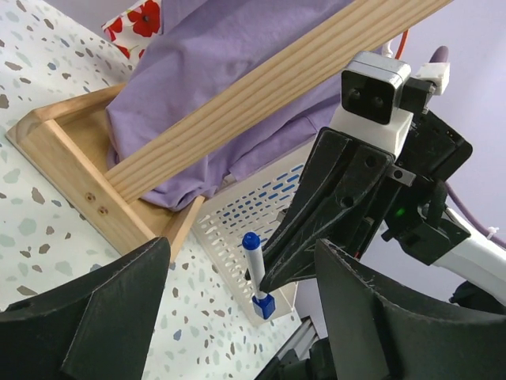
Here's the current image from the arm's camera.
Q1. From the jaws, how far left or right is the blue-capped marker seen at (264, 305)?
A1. Roughly 1.3 centimetres to the right for the blue-capped marker seen at (264, 305).

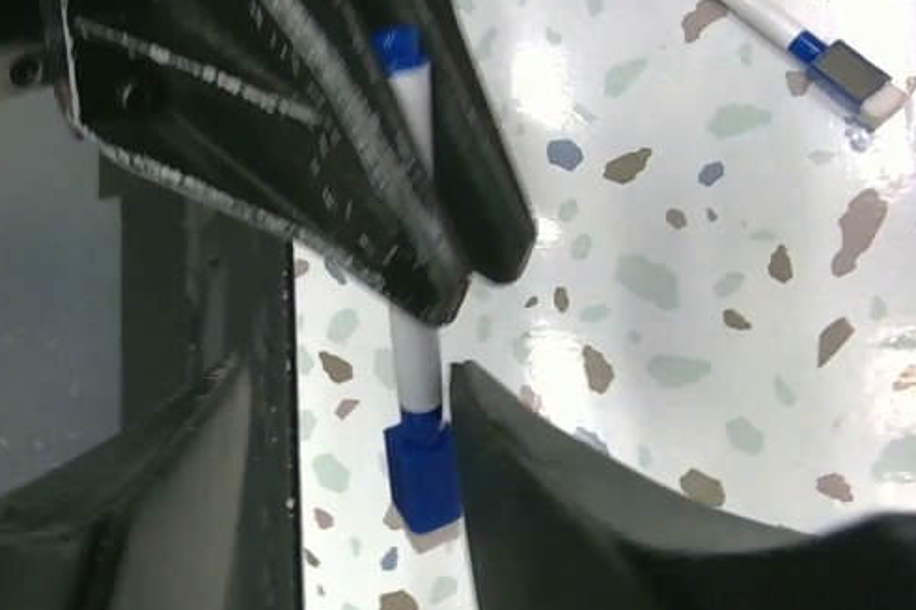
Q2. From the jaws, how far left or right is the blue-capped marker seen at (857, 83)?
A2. Roughly 17.3 centimetres to the right for the blue-capped marker seen at (857, 83).

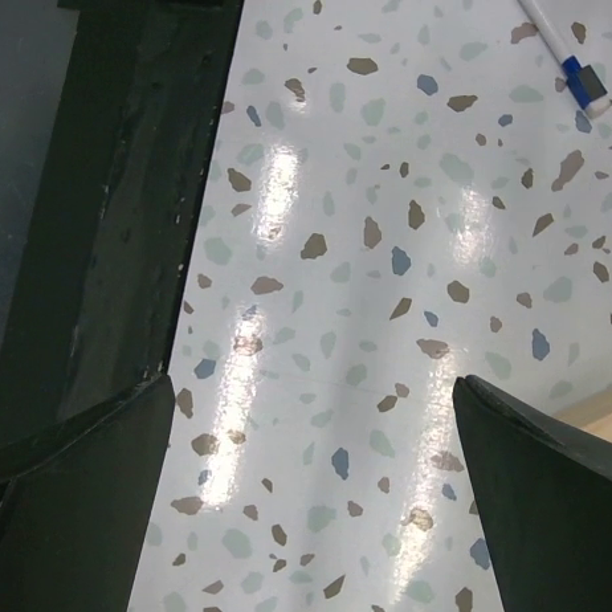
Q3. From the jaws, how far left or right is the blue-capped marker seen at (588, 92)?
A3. Roughly 17.4 centimetres to the right for the blue-capped marker seen at (588, 92).

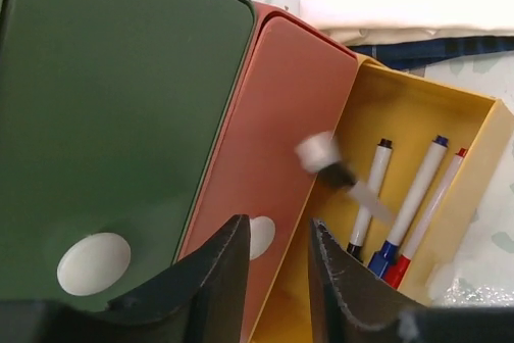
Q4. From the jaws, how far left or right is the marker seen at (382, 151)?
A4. Roughly 6.1 centimetres to the right for the marker seen at (382, 151).

